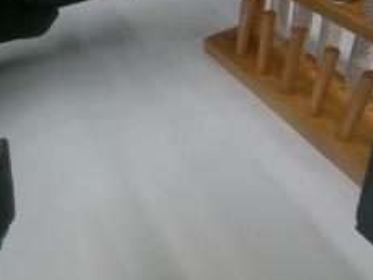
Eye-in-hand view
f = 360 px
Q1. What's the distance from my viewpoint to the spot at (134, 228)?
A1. Depth: 23.6 centimetres.

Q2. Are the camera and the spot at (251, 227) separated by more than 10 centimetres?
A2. yes

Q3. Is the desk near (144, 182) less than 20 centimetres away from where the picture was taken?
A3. no

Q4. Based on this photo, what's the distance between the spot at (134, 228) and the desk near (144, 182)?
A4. Looks like 3.7 centimetres.

